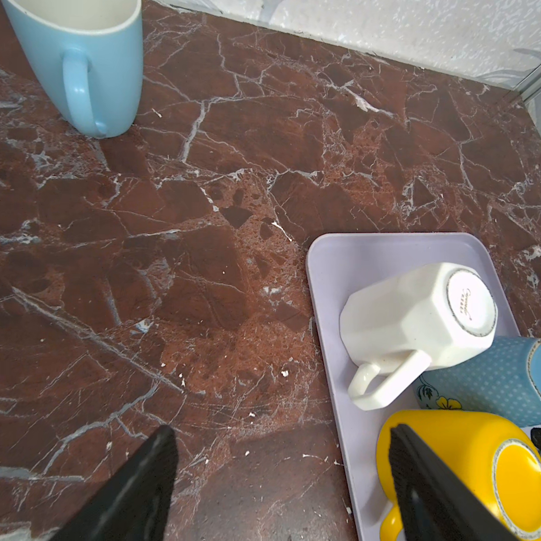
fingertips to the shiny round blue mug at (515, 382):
223 millimetres
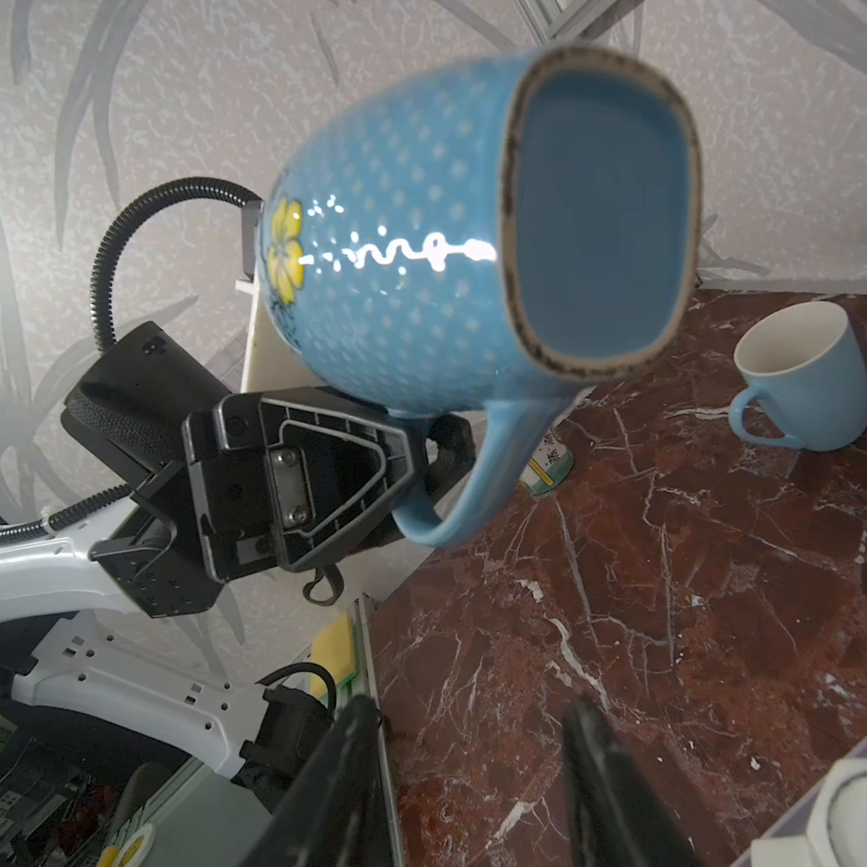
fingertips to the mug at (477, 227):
83 millimetres
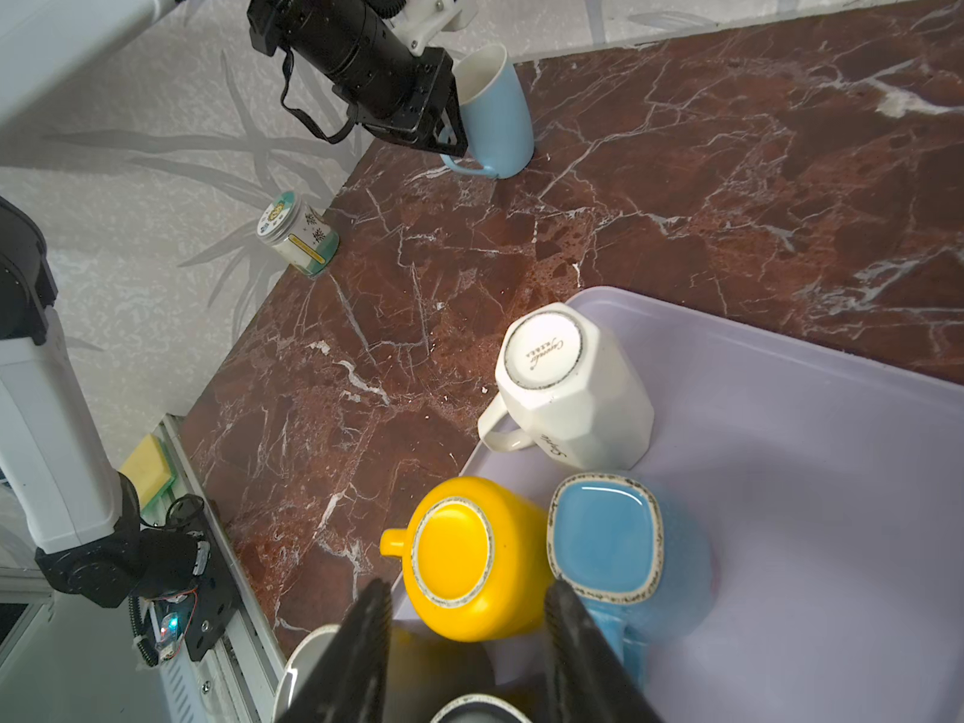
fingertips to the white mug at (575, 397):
136 millimetres
